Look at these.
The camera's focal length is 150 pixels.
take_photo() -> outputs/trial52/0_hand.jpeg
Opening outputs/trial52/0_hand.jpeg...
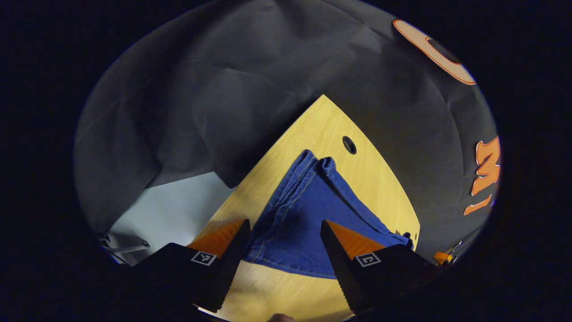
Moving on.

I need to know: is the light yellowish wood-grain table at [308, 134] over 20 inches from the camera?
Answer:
Nope.
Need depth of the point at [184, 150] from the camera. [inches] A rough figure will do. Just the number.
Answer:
20
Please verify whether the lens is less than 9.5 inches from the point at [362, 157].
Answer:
Nope.
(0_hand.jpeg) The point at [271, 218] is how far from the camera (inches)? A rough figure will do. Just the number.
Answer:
6
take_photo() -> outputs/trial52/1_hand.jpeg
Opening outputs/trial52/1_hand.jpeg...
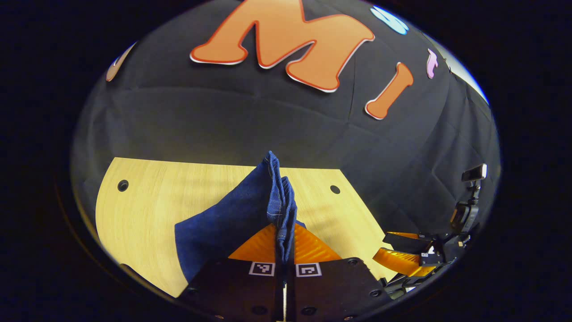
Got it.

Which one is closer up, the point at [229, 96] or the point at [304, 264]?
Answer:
point at [304, 264]
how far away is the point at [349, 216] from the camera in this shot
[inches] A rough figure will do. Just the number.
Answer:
21
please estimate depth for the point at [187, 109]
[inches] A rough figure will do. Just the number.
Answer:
11
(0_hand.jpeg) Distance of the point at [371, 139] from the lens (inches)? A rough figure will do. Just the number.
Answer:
17
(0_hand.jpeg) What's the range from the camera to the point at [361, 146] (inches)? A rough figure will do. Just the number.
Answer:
15
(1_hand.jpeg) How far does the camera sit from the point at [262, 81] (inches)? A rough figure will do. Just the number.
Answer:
10
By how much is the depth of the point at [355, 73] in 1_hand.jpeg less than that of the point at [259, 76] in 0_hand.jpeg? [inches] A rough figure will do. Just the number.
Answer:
2
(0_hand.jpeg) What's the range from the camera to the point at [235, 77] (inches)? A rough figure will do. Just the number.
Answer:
12
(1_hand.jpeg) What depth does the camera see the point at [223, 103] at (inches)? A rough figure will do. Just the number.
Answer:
11
